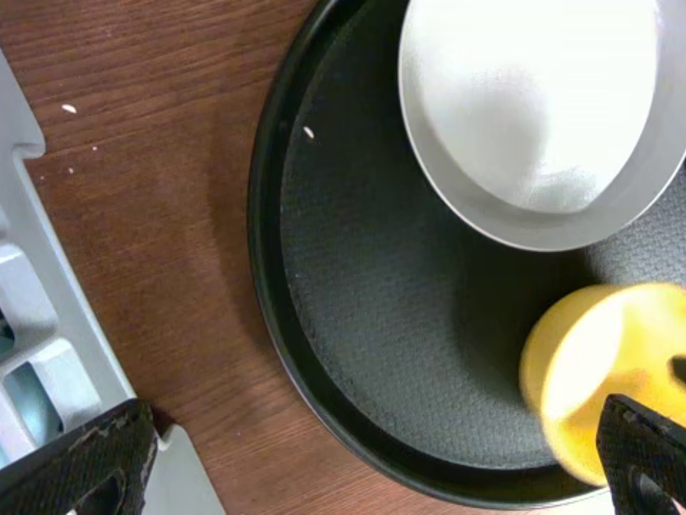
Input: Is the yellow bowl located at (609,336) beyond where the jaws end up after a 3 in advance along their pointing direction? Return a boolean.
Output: True
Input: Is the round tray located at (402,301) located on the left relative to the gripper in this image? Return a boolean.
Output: False
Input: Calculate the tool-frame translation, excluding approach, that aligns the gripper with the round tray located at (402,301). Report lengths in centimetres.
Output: right: 1.4 and down: 7.0
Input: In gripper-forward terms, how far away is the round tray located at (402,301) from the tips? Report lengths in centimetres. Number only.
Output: 16.3
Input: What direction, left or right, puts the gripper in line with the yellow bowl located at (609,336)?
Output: right
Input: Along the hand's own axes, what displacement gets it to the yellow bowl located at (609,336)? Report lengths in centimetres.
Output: right: 14.6, down: 10.1 and forward: 17.1
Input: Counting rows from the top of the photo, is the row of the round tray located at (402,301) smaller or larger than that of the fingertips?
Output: Smaller
